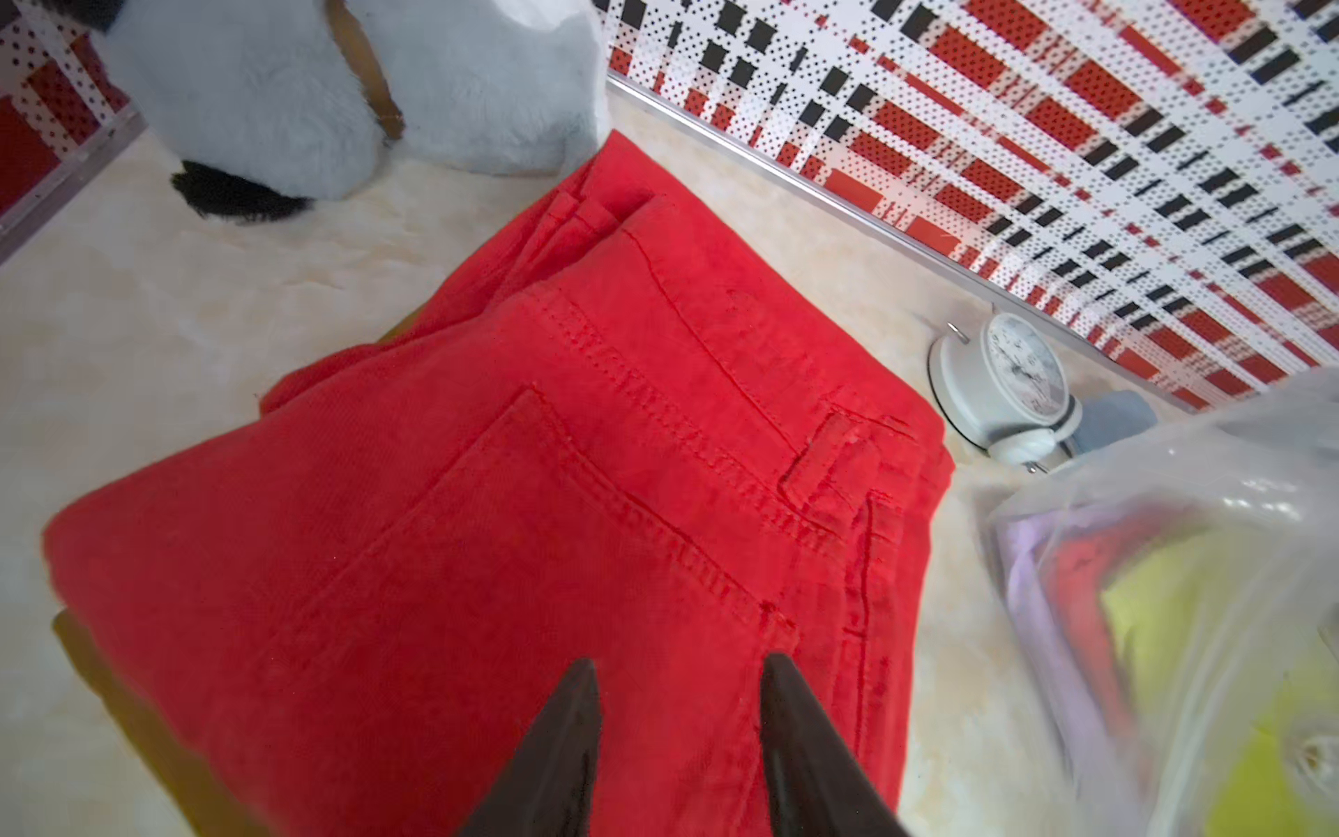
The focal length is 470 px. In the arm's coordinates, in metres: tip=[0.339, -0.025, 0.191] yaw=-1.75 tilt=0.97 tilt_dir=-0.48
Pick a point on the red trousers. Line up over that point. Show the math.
Red trousers: pixel (625, 472)
Going straight down, the gripper lands at: (608, 670)
Offset right in the image ~ 0.005 m
Offset up in the image ~ 0.059 m
Image right, in the arm's axes = (cos(yaw), sin(yaw)) = (cos(-1.75), sin(-1.75)) = (-0.178, -0.984)
Image up, in the arm's axes = (-sin(yaw), cos(yaw)) = (0.984, -0.178)
Move = offset right * image right + offset up * image up = 0.005 * (-0.178, -0.984) + 0.059 * (0.984, -0.178) = (0.057, -0.015) m
Target = tip + move = (0.339, -0.025) + (0.057, -0.015) = (0.396, -0.040) m
Length of the move = sqrt(0.057**2 + (-0.015)**2) = 0.059 m
Lined up before the move (within 0.02 m)? 0.059 >= 0.02, so no
